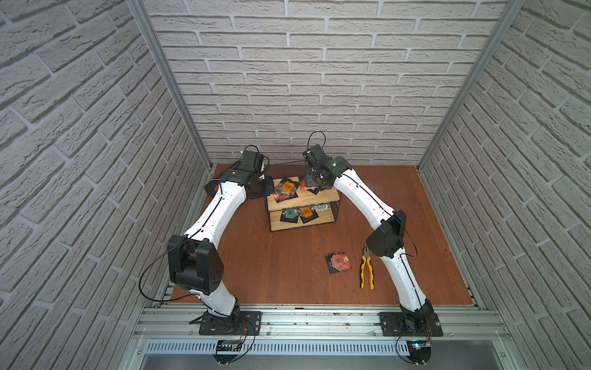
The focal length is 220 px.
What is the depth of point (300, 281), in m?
0.848
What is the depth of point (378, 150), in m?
1.198
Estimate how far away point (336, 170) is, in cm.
64.9
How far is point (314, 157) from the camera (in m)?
0.718
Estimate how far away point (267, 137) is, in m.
1.130
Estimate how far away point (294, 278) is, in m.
0.854
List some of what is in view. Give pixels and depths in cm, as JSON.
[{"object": "red tea bag", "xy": [279, 197], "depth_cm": 88.3}, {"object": "red tea bag", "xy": [338, 261], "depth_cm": 88.4}, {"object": "orange tea bag lower shelf", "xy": [307, 214], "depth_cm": 100.5}, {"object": "silver tea bag lower shelf", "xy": [319, 207], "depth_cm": 102.9}, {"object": "yellow black combination pliers", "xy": [366, 258], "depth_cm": 89.0}, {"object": "black wire wooden shelf", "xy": [292, 203], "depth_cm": 87.8}]
